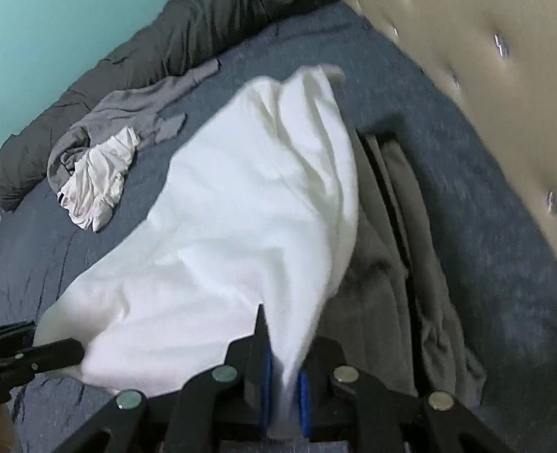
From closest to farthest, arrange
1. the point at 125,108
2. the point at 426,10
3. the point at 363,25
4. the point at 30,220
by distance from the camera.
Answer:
the point at 426,10
the point at 363,25
the point at 125,108
the point at 30,220

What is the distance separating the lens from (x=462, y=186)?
27.0 centimetres

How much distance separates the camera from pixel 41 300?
618 millimetres

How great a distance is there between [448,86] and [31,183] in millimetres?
1532

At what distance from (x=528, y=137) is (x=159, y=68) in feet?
3.06

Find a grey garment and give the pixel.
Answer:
(384, 253)

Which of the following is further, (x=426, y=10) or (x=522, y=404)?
(x=426, y=10)

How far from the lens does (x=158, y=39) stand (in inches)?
30.75

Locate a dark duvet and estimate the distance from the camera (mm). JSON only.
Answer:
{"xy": [194, 22], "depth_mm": 721}

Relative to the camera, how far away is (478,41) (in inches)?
7.74

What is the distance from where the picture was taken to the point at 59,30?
83.2 centimetres

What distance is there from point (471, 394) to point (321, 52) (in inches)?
23.57

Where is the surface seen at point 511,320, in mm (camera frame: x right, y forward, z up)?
(184, 186, -72)

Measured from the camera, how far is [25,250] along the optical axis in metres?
0.83

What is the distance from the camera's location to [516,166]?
0.736 feet

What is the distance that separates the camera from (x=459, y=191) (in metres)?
0.27

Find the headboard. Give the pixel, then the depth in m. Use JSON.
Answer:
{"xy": [510, 93], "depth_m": 0.187}

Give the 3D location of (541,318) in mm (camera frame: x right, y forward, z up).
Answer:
(207, 169, -70)

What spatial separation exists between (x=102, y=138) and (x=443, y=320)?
3.072ft

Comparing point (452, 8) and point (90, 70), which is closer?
point (452, 8)
